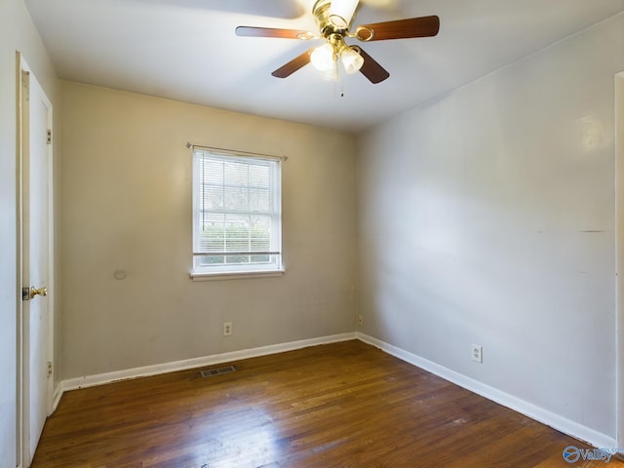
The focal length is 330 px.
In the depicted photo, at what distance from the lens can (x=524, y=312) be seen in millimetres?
2352

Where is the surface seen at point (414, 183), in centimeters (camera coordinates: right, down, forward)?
(102, -50, 327)

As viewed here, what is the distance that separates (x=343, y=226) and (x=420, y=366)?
1740mm

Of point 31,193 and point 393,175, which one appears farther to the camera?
point 393,175

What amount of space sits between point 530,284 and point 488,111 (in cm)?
134

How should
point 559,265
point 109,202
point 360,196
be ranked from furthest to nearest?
point 360,196 → point 109,202 → point 559,265

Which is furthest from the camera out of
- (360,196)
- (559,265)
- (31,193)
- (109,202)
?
(360,196)

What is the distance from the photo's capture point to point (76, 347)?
2.73 m

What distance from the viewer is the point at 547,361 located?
221cm

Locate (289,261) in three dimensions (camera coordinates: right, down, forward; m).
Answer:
(-0.25, 0.31, 3.67)

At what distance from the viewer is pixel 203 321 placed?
322 cm

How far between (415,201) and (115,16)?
2.72m

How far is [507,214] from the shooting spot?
246cm

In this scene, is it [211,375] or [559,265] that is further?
[211,375]

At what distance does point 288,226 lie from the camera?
3.67 meters

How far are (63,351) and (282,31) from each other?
290 cm

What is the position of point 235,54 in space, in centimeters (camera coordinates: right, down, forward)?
(-53, -125, 231)

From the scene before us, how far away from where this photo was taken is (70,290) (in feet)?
8.92

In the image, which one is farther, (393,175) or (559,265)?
(393,175)

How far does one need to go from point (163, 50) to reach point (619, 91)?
112 inches

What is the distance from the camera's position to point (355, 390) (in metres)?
2.68

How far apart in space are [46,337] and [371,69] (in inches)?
107

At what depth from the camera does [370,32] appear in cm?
162
